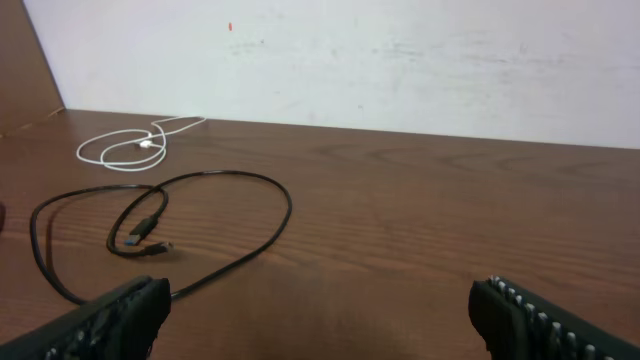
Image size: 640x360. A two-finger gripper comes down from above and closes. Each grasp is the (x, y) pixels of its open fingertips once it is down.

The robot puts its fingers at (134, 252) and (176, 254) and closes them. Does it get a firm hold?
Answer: No

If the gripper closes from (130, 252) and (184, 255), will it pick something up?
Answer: No

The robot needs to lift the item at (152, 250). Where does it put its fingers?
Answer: [[138, 269], [184, 240]]

